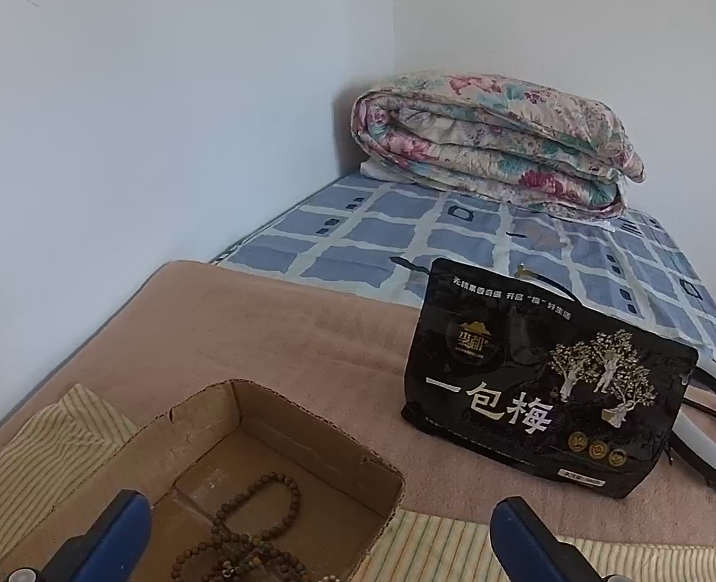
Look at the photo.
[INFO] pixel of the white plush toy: not in frame
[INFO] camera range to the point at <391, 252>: 68 cm
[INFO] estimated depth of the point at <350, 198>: 95 cm
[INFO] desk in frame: no
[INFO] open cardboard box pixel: <314, 425>
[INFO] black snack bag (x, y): <541, 392>
